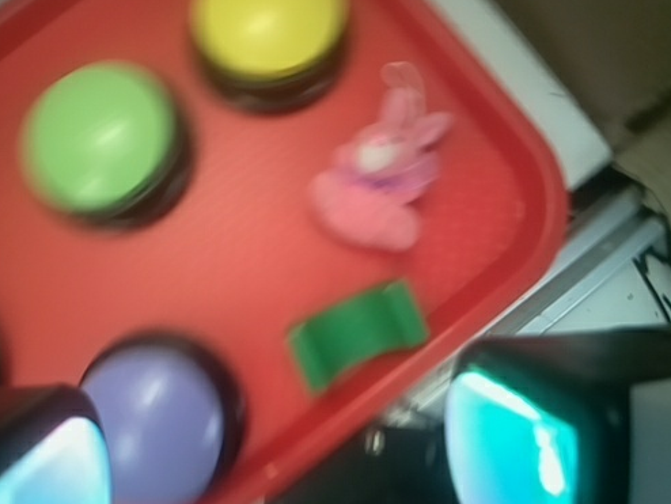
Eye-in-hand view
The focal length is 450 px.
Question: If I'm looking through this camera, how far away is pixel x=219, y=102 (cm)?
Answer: 24.5 cm

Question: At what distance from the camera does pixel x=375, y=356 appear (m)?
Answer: 0.228 m

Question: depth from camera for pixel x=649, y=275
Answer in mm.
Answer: 250 mm

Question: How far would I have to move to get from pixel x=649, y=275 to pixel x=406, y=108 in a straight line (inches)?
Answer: 6.3 in

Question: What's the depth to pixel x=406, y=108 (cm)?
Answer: 24.4 cm

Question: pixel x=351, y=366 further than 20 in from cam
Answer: No

